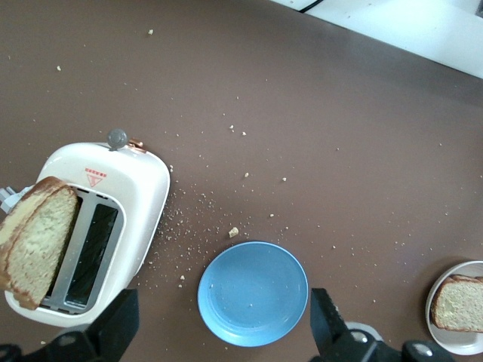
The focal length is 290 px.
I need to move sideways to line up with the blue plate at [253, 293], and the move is 2.6 cm to the right.
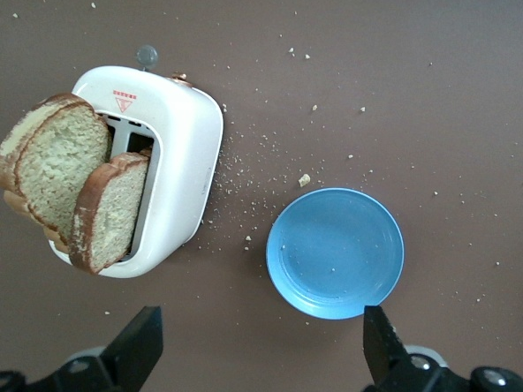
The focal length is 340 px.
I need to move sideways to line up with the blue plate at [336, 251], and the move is 8.4 cm to the right.
